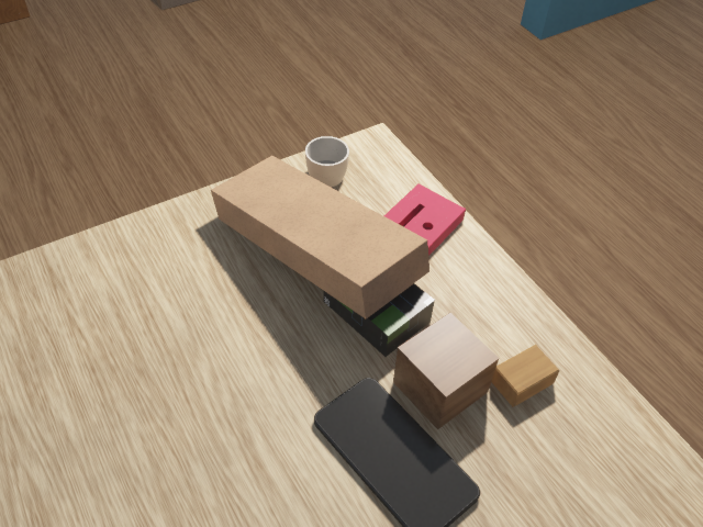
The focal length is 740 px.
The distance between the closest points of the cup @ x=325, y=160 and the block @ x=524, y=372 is 29.3cm.
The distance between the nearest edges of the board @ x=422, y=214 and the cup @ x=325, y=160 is 7.5cm.
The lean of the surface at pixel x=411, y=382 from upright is 0 degrees.
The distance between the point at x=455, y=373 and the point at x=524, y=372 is 8.1cm.
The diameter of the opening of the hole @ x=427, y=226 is 1.2cm.
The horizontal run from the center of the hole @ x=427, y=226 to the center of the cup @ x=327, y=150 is 14.5cm.
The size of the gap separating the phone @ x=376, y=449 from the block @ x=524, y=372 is 8.1cm.
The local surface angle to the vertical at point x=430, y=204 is 89 degrees.
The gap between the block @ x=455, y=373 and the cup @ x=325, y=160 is 24.1cm.
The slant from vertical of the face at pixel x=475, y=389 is 0 degrees.
